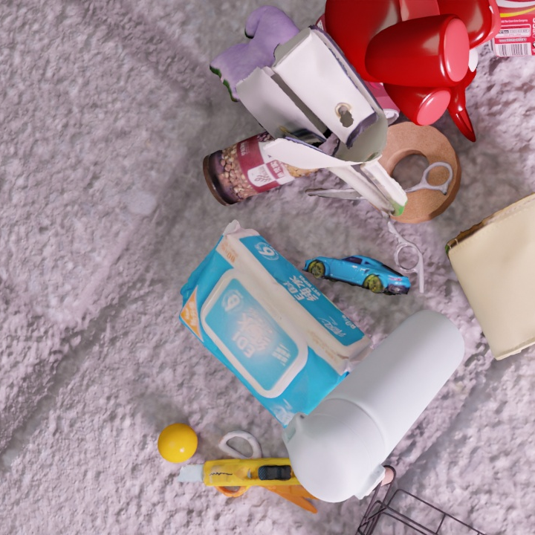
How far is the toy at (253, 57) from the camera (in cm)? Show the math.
Endpoints: (284, 12), (223, 85)
Actual size: about 9.8 cm
Size in pixels = sqrt((284 - 223)^2 + (85 - 12)^2) = 95 px
Focal length: about 680 px
Depth = focal length * actual size / size in pixels = 680 * 9.8 / 95 = 70.1 cm
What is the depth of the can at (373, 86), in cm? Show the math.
Endpoints: (320, 16), (397, 120)
Actual size: about 12.4 cm
Size in pixels = sqrt((397 - 320)^2 + (120 - 16)^2) = 129 px
Depth = focal length * actual size / size in pixels = 680 * 12.4 / 129 = 65.4 cm
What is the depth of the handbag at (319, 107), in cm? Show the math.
Endpoints: (276, 46), (401, 213)
Actual size: about 17.6 cm
Size in pixels = sqrt((401 - 276)^2 + (213 - 46)^2) = 209 px
Depth = focal length * actual size / size in pixels = 680 * 17.6 / 209 = 57.3 cm
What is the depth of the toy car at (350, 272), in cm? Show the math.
Endpoints: (306, 260), (410, 287)
Actual size: about 10.3 cm
Size in pixels = sqrt((410 - 306)^2 + (287 - 260)^2) = 107 px
Depth = focal length * actual size / size in pixels = 680 * 10.3 / 107 = 65.5 cm
